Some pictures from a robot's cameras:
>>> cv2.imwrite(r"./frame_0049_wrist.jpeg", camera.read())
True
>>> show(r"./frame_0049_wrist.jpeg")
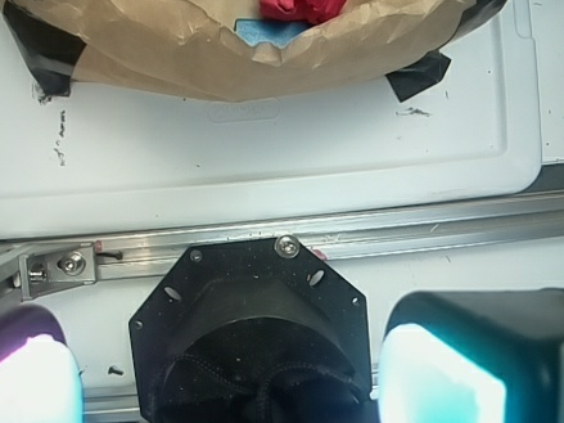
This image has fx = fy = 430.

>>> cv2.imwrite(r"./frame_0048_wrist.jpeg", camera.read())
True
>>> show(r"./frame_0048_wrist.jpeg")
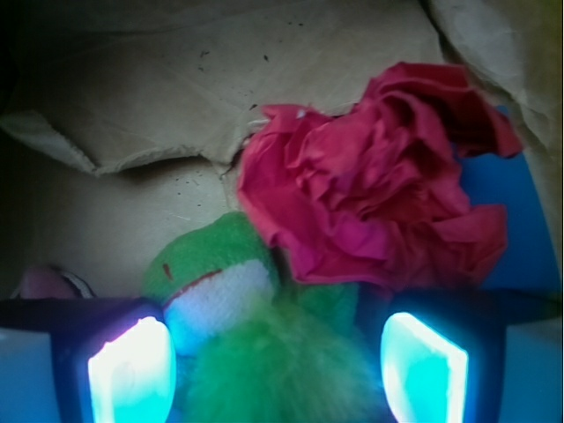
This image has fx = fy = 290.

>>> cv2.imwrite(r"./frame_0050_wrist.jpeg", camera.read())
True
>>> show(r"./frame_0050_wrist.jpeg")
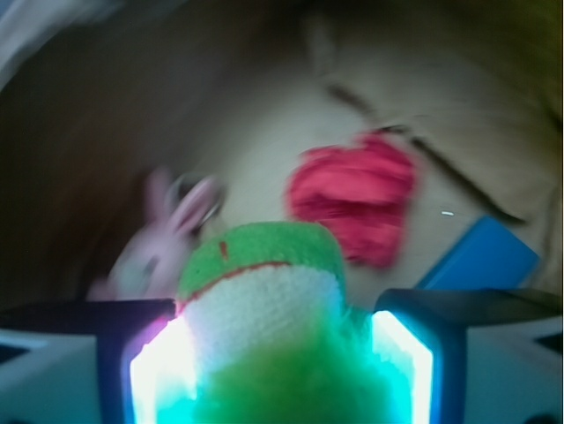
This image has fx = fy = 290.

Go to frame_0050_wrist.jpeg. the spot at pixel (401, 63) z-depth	157 mm.
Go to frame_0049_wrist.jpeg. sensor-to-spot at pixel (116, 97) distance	287 mm.
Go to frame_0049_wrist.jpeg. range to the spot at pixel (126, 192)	292 mm.
